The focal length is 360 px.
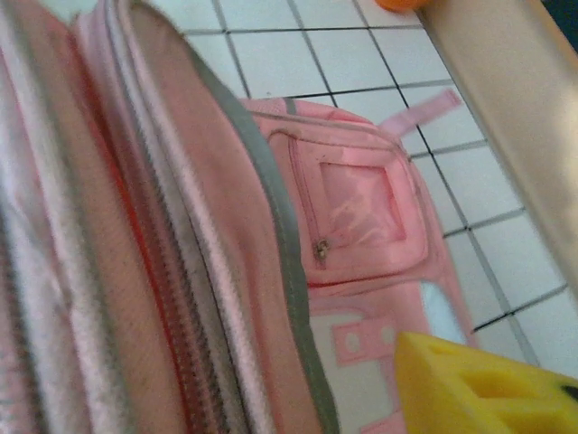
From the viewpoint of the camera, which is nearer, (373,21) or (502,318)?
(502,318)

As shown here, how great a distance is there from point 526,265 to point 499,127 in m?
0.187

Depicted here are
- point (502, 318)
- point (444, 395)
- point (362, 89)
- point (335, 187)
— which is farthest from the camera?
point (362, 89)

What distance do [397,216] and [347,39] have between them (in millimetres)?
278

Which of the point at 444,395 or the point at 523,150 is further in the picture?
the point at 523,150

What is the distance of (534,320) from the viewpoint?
38.6cm

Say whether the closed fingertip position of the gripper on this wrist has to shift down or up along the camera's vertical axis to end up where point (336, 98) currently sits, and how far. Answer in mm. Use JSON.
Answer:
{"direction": "up", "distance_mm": 179}

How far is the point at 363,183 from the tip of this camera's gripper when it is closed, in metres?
0.233

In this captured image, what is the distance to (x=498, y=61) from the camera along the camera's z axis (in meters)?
0.461

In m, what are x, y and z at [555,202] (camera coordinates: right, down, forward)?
(0.328, -0.022, 0.433)

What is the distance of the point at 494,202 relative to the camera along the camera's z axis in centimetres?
43.1

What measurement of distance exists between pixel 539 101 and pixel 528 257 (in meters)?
0.189

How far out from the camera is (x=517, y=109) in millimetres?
452

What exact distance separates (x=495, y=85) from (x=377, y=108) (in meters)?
0.177

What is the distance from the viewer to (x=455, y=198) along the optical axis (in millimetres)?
416

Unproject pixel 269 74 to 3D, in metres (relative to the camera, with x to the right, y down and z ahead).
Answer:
(-0.022, -0.166, 0.405)

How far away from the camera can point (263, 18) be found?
1.426 ft

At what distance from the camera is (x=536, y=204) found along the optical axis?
44.9 cm

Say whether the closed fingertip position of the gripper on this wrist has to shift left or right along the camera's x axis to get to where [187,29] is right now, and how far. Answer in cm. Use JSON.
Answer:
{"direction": "left", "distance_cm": 11.5}

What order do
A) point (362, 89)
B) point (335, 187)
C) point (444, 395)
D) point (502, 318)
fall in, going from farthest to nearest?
1. point (362, 89)
2. point (502, 318)
3. point (335, 187)
4. point (444, 395)

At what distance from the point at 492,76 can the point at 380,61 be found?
153 millimetres

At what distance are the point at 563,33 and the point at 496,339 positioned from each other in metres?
0.348

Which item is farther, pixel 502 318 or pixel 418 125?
pixel 418 125

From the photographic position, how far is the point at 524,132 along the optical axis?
449 mm

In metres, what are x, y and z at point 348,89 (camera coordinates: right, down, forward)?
(0.072, -0.158, 0.431)

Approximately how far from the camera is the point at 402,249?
30.2cm

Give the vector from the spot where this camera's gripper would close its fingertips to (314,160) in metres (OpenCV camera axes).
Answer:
(0.019, -0.083, 0.198)
